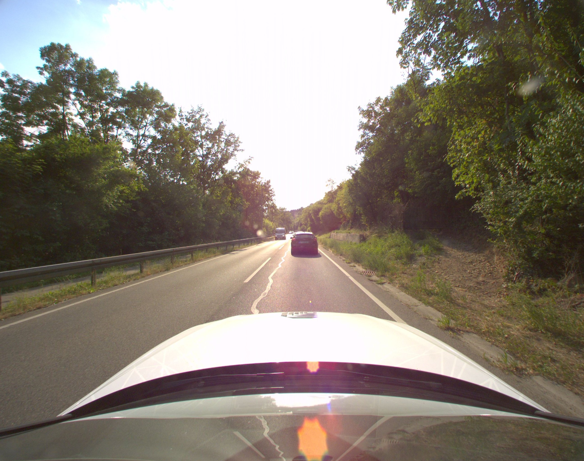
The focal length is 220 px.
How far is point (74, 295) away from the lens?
535cm

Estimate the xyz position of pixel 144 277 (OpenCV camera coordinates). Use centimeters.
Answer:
(-522, 166, 753)

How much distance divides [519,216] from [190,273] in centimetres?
972

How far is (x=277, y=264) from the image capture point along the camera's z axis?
10.1 metres

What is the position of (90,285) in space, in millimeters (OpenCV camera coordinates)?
(-6116, 1647, 6504)

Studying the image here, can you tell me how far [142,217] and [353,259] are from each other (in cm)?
1478

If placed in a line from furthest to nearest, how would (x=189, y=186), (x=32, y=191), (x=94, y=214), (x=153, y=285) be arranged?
(x=189, y=186)
(x=94, y=214)
(x=32, y=191)
(x=153, y=285)

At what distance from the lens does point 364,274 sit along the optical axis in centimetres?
754

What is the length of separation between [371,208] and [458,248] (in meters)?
9.75

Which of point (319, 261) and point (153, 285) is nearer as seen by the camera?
point (153, 285)

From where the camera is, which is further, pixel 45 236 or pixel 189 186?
pixel 189 186

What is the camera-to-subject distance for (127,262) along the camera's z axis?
7.51 m

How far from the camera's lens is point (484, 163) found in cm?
612

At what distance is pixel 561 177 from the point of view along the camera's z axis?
3259mm

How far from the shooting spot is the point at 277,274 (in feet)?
25.3

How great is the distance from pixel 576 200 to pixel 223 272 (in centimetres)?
884

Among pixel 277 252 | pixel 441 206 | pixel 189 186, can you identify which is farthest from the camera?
pixel 189 186

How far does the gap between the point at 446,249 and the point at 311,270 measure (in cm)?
577

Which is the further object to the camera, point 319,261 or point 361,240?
point 361,240

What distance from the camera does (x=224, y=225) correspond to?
30682mm

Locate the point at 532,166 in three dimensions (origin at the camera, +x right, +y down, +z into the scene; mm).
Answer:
(4294, -1120, 3975)

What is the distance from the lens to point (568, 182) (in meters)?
3.46

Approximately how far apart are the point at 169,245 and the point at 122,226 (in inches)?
120
